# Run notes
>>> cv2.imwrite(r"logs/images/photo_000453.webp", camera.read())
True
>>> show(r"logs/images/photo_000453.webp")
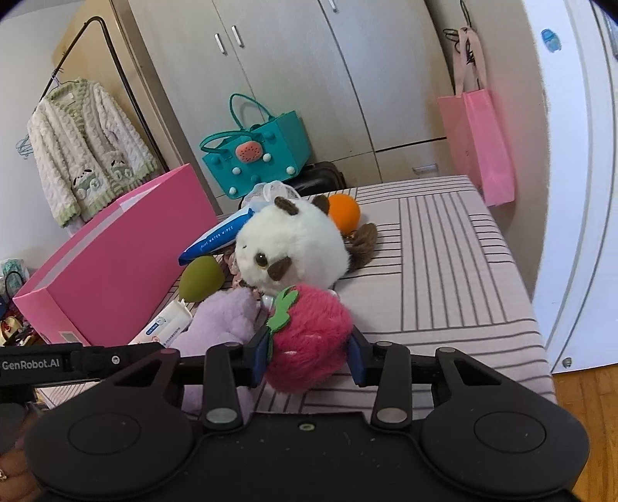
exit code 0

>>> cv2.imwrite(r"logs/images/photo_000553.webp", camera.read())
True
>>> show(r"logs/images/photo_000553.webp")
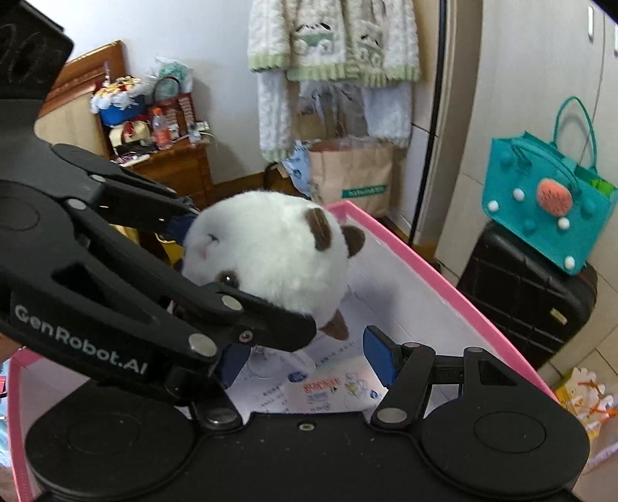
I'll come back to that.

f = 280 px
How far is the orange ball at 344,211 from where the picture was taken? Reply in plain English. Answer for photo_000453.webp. Somewhere near 10.8 inches.
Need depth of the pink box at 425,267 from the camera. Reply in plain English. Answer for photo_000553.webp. Depth: 6.5 inches.
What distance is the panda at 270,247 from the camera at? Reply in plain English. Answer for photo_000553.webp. Around 4.1 inches.
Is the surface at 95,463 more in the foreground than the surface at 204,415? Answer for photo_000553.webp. yes
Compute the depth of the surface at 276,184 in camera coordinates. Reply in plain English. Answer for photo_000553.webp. 63.3 inches or so.
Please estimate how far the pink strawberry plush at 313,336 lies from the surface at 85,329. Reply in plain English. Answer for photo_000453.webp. That's roughly 8.7 inches.
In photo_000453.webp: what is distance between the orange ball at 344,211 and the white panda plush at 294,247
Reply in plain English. 4.2 inches
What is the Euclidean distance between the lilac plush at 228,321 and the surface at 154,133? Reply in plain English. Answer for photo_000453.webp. Just about 53.6 inches.
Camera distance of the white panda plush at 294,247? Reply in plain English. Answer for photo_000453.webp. About 7.3 inches from the camera.
